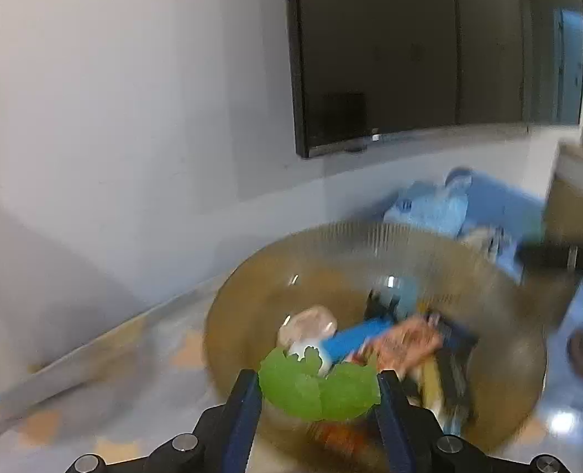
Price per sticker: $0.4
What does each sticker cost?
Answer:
$0.4
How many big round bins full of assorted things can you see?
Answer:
Just one
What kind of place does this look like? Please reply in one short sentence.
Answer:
It looks like an indoor room with a plain, pale wall.
Are the camera and the spot @ (313, 390) more than 20 cm apart? Answer yes or no.
Answer:
No
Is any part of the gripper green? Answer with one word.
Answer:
Yes
